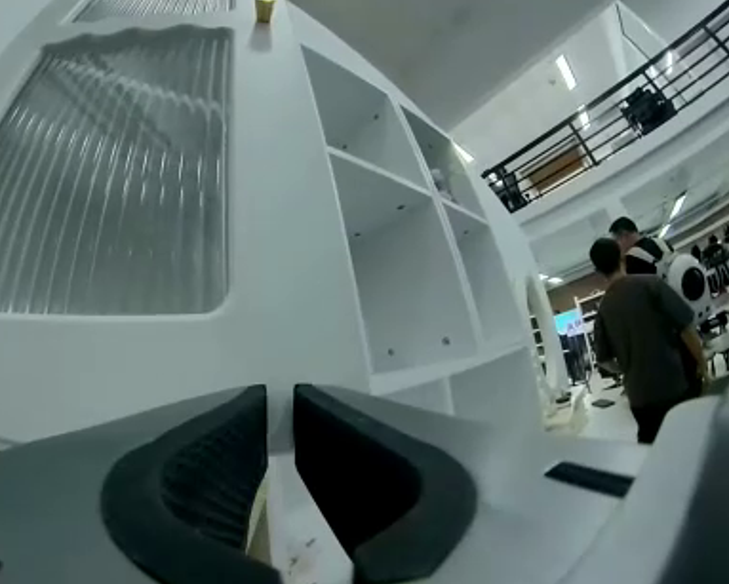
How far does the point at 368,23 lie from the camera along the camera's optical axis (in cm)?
365.5

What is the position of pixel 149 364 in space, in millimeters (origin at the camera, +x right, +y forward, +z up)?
(-87, 98, -34)

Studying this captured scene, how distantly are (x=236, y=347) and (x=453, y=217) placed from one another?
686 mm

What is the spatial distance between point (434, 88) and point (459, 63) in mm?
649

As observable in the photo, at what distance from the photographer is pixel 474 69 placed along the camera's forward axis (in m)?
4.403

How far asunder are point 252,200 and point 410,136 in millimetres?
636

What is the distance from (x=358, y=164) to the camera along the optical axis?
44.5cm

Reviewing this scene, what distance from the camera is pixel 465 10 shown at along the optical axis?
3.511 metres

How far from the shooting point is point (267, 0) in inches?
6.58

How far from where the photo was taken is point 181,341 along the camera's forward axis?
4.17 inches

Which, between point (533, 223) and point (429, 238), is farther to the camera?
point (533, 223)

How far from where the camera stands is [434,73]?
4.539 metres

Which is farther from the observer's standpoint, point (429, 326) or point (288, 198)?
point (429, 326)

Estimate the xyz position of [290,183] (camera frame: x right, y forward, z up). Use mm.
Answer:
(-38, 143, 58)

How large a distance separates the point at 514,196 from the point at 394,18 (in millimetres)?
3543

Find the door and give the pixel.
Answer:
[80, 202]

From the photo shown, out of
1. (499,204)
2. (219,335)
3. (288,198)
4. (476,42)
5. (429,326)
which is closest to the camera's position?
(219,335)

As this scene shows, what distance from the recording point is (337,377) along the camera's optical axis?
13.2cm
